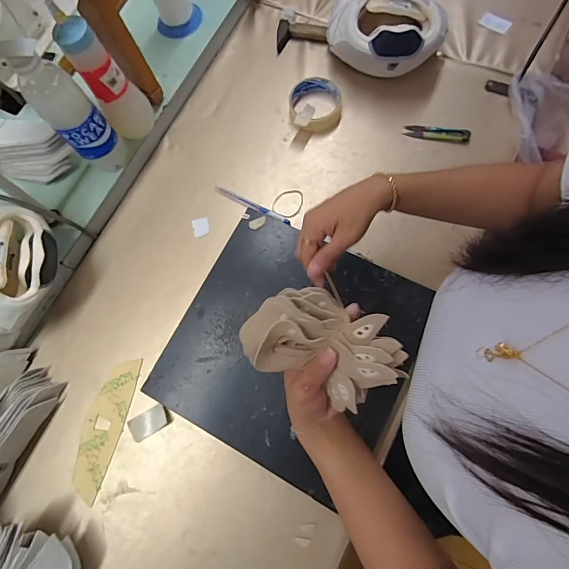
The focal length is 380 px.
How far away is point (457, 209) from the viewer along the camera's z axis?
440 mm

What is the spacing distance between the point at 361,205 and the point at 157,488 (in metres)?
0.440

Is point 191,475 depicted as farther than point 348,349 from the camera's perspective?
Yes

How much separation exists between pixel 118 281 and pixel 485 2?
76.1 centimetres

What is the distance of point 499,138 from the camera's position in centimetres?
57.8

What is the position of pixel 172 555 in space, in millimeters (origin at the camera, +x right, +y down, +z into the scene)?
(-140, 339, 480)

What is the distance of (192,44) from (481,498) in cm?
76.5

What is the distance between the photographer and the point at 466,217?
444 millimetres

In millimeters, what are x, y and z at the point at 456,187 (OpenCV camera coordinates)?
(193, -108, 430)

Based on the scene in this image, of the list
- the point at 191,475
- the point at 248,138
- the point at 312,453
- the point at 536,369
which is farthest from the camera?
the point at 248,138

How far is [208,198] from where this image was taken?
613 millimetres

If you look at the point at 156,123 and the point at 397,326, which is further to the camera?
the point at 156,123

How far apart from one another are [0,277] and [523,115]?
76.3 centimetres

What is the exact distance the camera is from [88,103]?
51.0 centimetres

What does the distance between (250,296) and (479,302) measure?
12.03 inches

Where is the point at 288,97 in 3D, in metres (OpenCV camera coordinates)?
(0.007, -0.313, 0.640)

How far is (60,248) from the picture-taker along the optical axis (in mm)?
578

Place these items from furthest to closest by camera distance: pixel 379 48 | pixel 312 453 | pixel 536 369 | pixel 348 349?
pixel 379 48 → pixel 312 453 → pixel 348 349 → pixel 536 369

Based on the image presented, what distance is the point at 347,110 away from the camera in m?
0.624

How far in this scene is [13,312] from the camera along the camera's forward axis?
1.632 feet

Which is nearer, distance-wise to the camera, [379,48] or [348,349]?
[348,349]

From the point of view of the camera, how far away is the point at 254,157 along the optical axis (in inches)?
24.42

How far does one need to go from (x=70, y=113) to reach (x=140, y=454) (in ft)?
1.502
